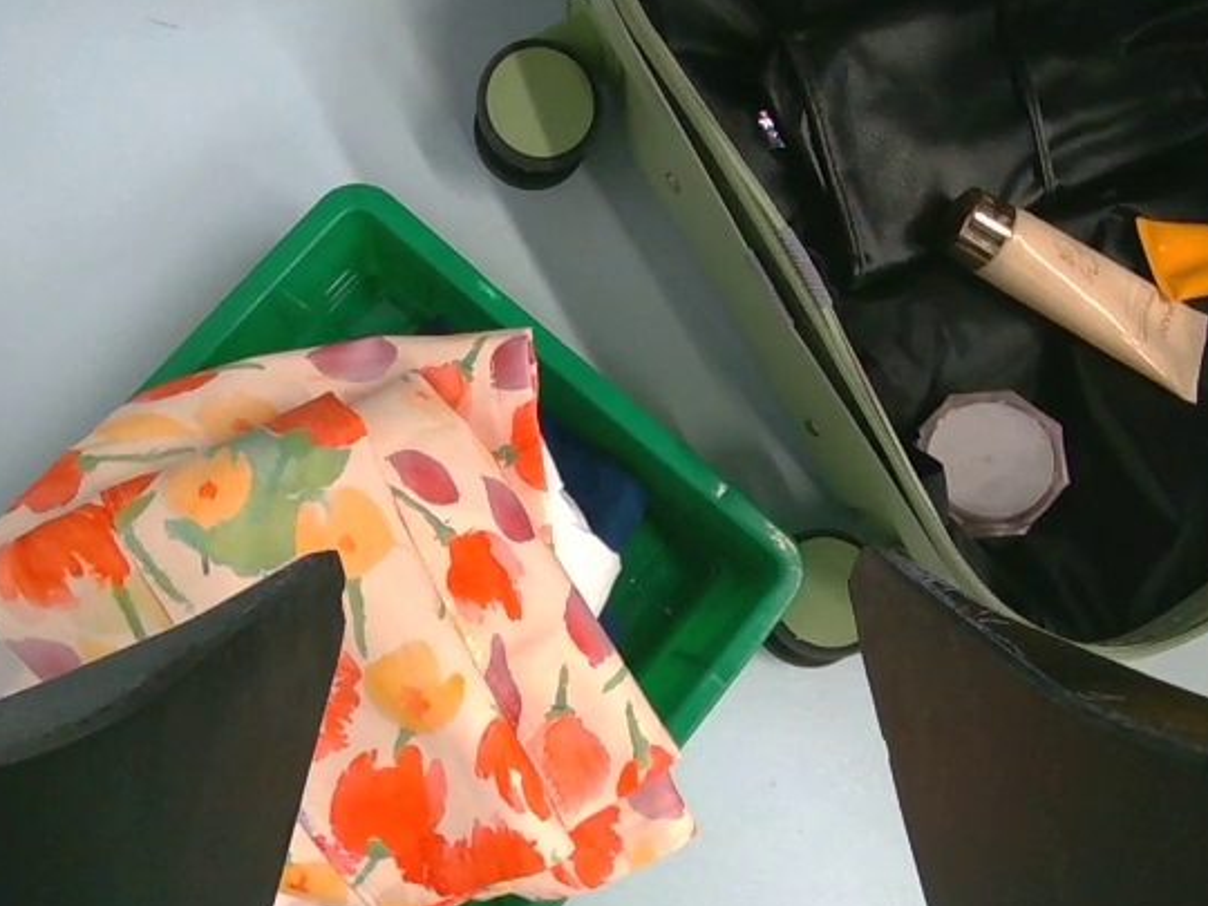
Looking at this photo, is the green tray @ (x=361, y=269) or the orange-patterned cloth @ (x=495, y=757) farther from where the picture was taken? the green tray
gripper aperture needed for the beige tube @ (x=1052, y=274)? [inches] 1.3 in
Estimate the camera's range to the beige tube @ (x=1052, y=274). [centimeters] 39.1 cm
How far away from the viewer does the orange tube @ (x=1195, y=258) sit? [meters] 0.436 m
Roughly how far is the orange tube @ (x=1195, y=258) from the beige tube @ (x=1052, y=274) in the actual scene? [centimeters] 10.7 cm
